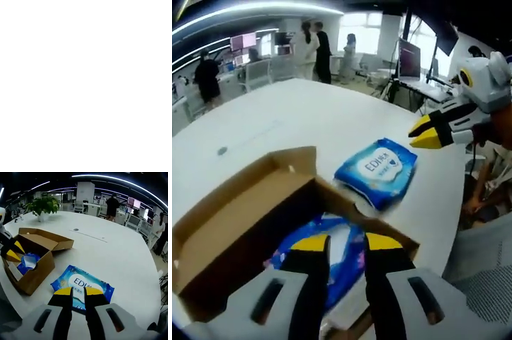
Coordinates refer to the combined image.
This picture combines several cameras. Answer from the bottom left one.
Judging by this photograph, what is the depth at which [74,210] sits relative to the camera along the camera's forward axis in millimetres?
3038

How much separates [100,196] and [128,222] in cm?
406.4

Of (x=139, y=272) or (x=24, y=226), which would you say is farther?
(x=24, y=226)

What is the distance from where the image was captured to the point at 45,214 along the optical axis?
618 millimetres

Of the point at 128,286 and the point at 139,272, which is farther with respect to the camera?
the point at 139,272

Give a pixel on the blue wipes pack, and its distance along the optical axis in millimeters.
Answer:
[83,284], 208 millimeters

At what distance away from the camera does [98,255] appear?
360 mm

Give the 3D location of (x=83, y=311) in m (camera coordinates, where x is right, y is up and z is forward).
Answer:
(0.001, -0.154, 0.164)

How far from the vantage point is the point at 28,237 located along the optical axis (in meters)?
0.287

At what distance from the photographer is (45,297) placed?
18.8 centimetres

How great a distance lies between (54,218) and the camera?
0.730 metres

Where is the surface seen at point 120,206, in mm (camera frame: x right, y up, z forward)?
(2783, 3533, 3999)

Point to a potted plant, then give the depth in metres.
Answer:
(43, 206), 0.515 metres

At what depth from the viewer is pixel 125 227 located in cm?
82.8

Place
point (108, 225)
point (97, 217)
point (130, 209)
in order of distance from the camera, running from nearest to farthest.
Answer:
point (108, 225)
point (97, 217)
point (130, 209)

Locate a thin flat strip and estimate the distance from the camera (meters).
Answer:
(95, 238), 0.481 meters

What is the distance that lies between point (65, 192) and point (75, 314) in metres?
6.647

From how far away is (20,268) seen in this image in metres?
0.186

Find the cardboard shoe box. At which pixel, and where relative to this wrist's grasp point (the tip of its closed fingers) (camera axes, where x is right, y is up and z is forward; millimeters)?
(43, 271), offset (-133, 1, 84)

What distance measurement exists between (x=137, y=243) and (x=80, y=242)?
527 millimetres

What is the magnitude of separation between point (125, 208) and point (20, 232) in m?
5.841
